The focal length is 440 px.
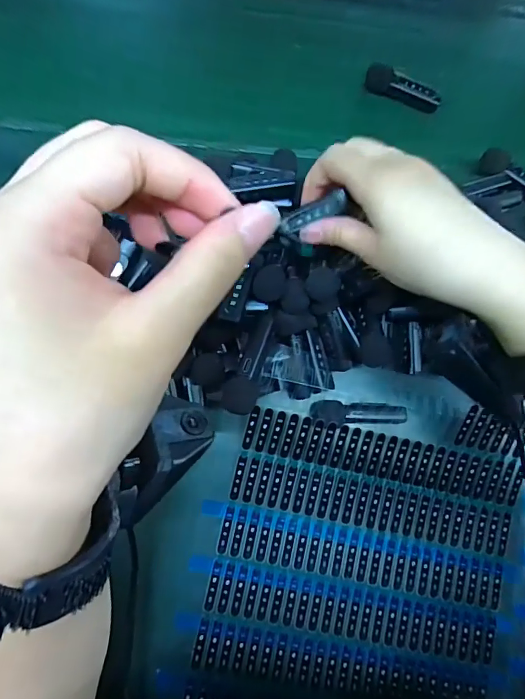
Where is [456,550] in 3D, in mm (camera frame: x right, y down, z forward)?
(139, 144, 318)

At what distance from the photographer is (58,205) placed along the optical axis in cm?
9.8

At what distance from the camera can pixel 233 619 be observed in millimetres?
298

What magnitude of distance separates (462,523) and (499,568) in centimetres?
4.1

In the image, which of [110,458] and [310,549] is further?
[310,549]

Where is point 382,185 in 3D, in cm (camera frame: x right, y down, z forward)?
(6.0, -8.2, 22.1)

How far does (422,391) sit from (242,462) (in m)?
0.138

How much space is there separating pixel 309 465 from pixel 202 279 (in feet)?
0.732

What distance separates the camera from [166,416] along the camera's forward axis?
0.572 feet

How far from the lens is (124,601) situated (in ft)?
0.954

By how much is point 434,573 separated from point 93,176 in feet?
1.088

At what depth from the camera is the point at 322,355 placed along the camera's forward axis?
31.5cm

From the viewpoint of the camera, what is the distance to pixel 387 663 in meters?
0.303

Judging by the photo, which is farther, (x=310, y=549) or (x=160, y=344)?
(x=310, y=549)

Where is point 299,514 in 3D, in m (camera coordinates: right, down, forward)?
(0.026, 0.116, 0.311)

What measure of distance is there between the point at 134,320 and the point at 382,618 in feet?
0.986

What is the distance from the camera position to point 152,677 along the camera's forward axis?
28.7cm

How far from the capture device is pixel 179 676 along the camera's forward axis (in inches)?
11.44

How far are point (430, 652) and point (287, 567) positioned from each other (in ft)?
0.377

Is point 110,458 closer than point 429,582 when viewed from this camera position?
Yes

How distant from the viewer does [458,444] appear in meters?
0.312
